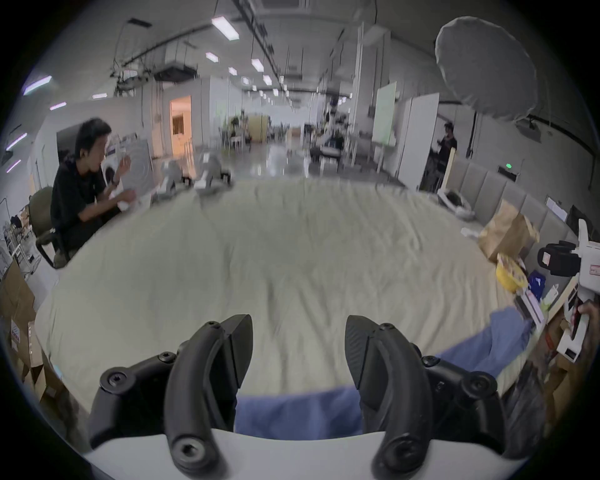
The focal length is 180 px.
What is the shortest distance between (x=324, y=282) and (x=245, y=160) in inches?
168.73

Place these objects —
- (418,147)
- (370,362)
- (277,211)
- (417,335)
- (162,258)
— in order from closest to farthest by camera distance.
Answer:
1. (370,362)
2. (417,335)
3. (162,258)
4. (277,211)
5. (418,147)

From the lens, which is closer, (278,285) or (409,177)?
(278,285)

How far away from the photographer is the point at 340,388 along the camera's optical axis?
188 mm

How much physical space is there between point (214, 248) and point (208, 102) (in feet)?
23.073

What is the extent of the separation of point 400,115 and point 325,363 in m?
4.388

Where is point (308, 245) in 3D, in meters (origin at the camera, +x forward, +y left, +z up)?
(0.454, -0.023, -0.010)

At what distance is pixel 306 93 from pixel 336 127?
10.858 ft

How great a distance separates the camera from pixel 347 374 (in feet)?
0.680

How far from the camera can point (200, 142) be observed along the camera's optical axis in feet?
17.146

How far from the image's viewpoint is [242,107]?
16.915 feet

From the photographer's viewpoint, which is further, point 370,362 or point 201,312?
point 201,312

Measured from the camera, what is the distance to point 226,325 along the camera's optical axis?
0.088m

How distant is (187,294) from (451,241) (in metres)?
0.866

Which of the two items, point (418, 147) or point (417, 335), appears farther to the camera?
point (418, 147)

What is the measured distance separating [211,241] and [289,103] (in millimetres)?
6921

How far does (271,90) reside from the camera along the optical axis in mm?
4899

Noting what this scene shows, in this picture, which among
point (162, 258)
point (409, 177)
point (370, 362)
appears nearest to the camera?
point (370, 362)

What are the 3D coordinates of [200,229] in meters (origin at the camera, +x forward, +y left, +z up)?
(0.477, 0.298, 0.034)

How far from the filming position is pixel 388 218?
62.9cm

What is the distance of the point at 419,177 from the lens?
236.0cm

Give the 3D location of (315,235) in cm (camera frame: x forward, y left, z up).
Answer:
(49.4, -4.2, 1.5)

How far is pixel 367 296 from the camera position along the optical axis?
331 millimetres
